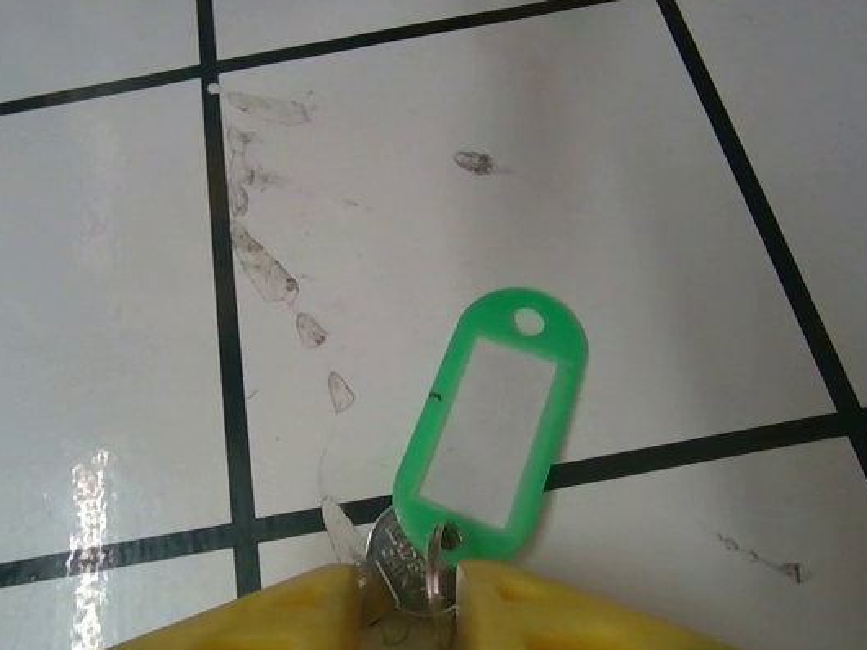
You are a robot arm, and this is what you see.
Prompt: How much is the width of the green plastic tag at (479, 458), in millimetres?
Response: 23

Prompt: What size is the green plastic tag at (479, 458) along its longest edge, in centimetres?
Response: 4.9

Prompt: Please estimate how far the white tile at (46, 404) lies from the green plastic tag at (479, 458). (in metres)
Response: 0.077

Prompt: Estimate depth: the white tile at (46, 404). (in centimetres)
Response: 11.4

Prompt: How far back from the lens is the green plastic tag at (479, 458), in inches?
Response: 4.1

